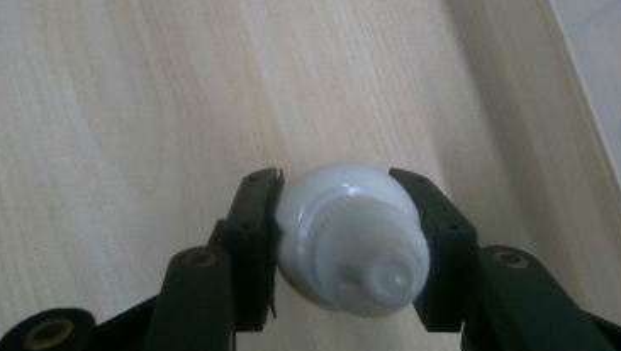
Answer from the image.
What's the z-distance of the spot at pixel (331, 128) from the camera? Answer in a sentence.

The spot at pixel (331, 128) appears at a camera distance of 12.6 cm.

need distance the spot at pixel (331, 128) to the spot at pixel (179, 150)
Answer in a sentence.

distance from the spot at pixel (331, 128) to the spot at pixel (179, 150) is roughly 5.2 cm

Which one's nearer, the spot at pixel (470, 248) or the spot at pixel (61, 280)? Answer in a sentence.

Comparing the spot at pixel (470, 248) with the spot at pixel (61, 280), the nearer to the camera is the spot at pixel (470, 248).

